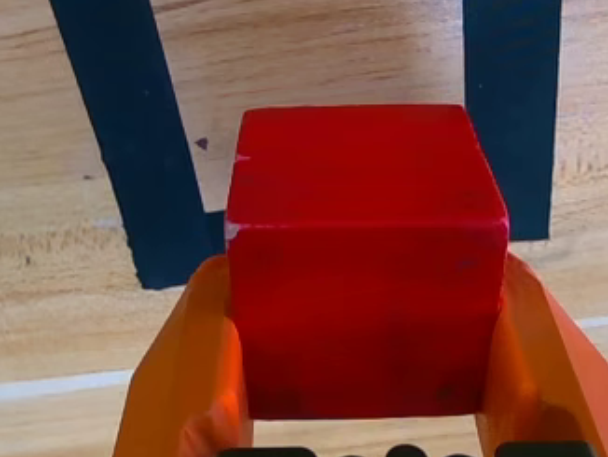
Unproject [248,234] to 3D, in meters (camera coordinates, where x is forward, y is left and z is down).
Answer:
(0.104, 0.008, 0.001)

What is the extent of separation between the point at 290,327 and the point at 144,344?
3.73 inches

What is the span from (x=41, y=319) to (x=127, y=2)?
89mm

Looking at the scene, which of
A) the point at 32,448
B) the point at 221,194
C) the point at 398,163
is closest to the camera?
the point at 398,163

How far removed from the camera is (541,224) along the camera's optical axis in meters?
0.18

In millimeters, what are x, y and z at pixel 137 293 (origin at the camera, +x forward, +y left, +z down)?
(188, 43, 17)

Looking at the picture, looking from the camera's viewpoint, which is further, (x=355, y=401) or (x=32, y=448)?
(x=32, y=448)

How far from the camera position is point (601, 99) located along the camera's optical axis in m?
0.16

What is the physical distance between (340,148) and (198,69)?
1.97 inches

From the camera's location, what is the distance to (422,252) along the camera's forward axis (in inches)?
4.19

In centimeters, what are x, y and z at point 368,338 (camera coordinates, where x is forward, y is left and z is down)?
(11.5, -1.0, 1.7)

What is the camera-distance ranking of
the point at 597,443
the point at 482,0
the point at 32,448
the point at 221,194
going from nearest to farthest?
the point at 597,443 → the point at 482,0 → the point at 221,194 → the point at 32,448

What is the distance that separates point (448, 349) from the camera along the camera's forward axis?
0.12 m

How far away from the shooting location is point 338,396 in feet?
0.40

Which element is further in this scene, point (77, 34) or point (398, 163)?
point (77, 34)

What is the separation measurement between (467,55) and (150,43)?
6.6cm

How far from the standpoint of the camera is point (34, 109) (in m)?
0.16

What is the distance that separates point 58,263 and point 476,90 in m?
0.11

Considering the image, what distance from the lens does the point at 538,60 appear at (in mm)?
154

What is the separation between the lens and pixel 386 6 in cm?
14.8

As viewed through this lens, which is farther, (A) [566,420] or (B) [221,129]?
(B) [221,129]

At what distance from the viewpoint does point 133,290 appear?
0.19 metres
